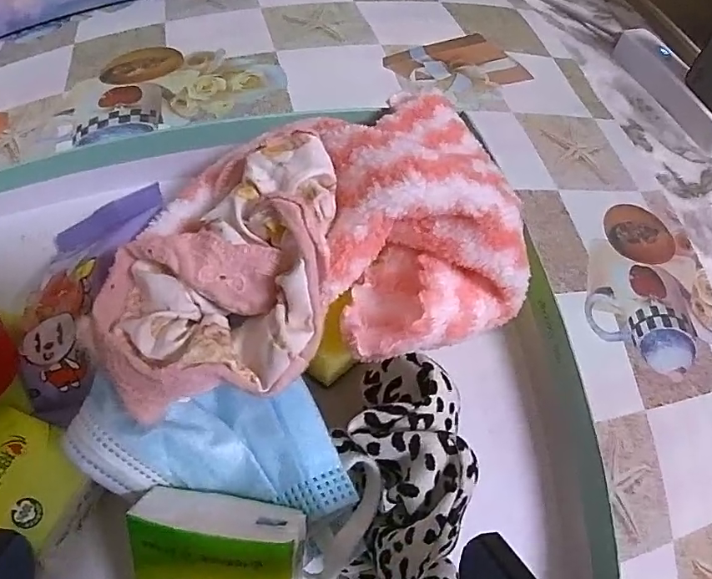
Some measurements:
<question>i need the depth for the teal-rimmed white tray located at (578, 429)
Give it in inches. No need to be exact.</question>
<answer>7 inches</answer>
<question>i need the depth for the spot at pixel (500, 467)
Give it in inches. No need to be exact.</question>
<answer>7 inches</answer>
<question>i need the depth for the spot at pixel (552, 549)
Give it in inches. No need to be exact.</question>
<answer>7 inches</answer>
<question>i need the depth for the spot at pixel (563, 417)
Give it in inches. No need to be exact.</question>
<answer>7 inches</answer>
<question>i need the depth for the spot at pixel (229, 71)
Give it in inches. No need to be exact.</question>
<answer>11 inches</answer>
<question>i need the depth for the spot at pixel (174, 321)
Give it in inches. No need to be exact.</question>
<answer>5 inches</answer>
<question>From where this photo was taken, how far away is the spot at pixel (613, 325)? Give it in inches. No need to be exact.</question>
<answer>9 inches</answer>
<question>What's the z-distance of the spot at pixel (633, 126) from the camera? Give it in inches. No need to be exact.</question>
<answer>12 inches</answer>
